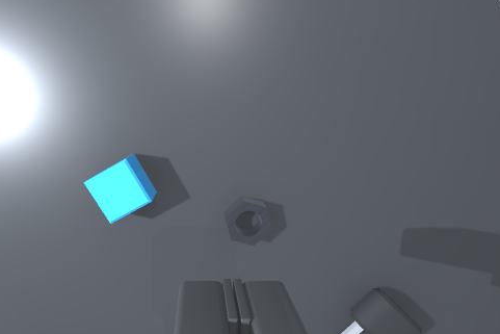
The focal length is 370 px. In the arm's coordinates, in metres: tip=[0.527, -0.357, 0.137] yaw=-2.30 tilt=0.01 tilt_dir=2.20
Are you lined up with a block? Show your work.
Block: at (122, 188)
Going straight down, the gripper lands at: (215, 201)
Gap right in the picture ≈ -0.052 m
Gap up in the picture ≈ 0.014 m
Picture right, in the arm's axes = (cos(yaw), sin(yaw)) = (cos(-2.30), sin(-2.30)) = (-0.666, -0.746)
Picture up, in the arm's axes = (-sin(yaw), cos(yaw)) = (0.746, -0.666)
Move = gap right × picture right + gap up × picture up = -0.052 × (-0.666, -0.746) + 0.014 × (0.746, -0.666) = (0.045, 0.029) m
Goal = tip + move = (0.527, -0.357) + (0.045, 0.029) = (0.572, -0.328) m
Length of the move = √(0.045² + 0.029²) = 0.054 m
Lined up (within 0.02 m)? 0.054 ≥ 0.02, so no
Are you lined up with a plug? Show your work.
Plug: at (380, 325)
Going straight down, the gripper lands at: (215, 201)
Gap right in the picture ≈ 0.108 m
Gap up in the picture ≈ -0.075 m
Picture right, in the arm's axes = (cos(yaw), sin(yaw)) = (cos(-2.30), sin(-2.30)) = (-0.666, -0.746)
Picture up, in the arm's axes = (-sin(yaw), cos(yaw)) = (0.746, -0.666)
Move = gap right × picture right + gap up × picture up = 0.108 × (-0.666, -0.746) + (-0.075) × (0.746, -0.666) = (-0.128, -0.031) m
Goal = tip + move = (0.527, -0.357) + (-0.128, -0.031) = (0.399, -0.388) m
Length of the move = √((-0.128)² + (-0.031)²) = 0.132 m
Lined up (within 0.02 m)? 0.132 ≥ 0.02, so no
